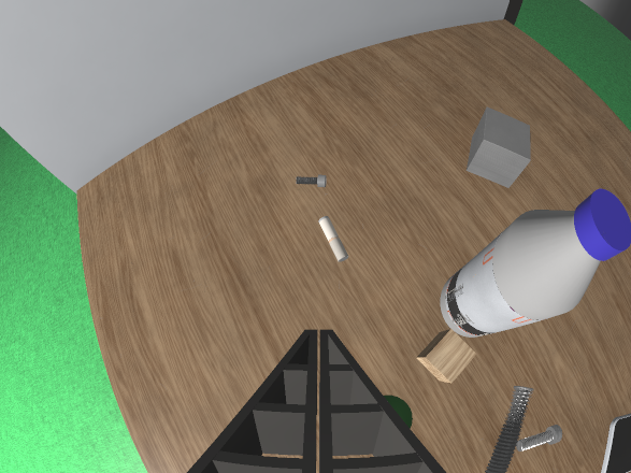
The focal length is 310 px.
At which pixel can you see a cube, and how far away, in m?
(499, 147), 0.252 m

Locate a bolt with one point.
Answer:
[504,444]

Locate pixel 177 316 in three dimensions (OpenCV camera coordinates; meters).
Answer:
(-0.132, 0.076, 0.266)

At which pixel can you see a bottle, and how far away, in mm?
(535, 267), 123 mm

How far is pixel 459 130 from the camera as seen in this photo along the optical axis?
0.327m

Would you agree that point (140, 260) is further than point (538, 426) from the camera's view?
Yes

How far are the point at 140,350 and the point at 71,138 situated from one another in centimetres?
27.7

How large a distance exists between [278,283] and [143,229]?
171 millimetres

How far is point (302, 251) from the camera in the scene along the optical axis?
282 millimetres

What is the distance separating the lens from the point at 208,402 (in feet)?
0.763

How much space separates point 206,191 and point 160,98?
0.149 m

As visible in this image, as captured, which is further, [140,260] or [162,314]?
[140,260]

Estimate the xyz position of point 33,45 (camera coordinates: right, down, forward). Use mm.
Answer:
(-289, -194, 171)

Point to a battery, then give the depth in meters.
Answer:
(333, 239), 0.273 meters

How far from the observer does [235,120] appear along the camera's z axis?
14.05 inches

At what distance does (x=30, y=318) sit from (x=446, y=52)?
171.4cm

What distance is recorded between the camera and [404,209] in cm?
29.1

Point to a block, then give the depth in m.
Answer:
(446, 356), 0.206 m

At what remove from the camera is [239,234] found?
0.294 metres

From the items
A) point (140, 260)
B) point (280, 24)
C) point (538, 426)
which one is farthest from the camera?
point (280, 24)

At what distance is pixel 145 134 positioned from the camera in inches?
14.12

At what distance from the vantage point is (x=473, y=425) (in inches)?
8.10
